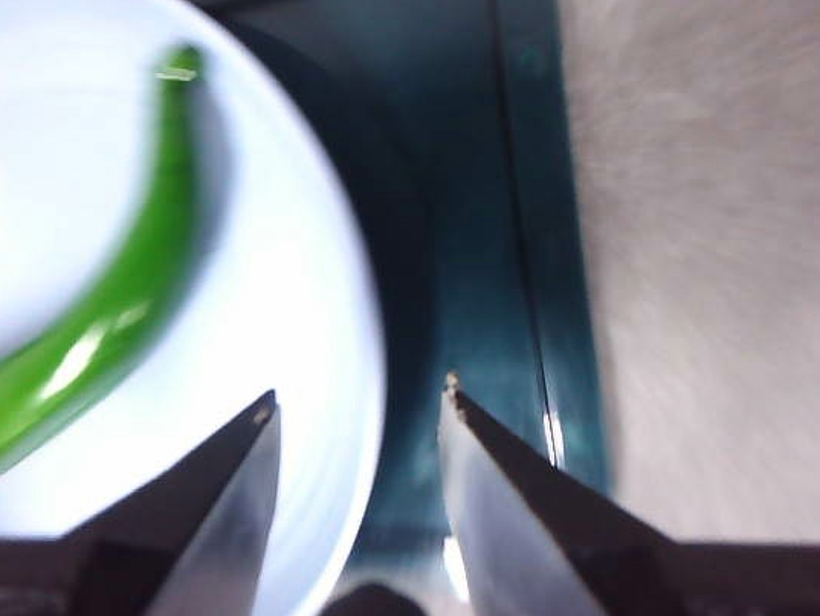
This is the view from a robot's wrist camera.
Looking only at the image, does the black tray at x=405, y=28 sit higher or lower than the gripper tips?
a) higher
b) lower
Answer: a
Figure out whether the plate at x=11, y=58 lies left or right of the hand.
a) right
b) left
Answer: b
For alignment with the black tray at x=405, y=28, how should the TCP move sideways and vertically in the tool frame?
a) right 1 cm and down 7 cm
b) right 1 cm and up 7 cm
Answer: b
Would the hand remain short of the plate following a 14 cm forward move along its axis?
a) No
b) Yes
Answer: a
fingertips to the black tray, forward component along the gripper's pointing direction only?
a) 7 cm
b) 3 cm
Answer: a
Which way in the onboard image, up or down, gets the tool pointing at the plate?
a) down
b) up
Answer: b
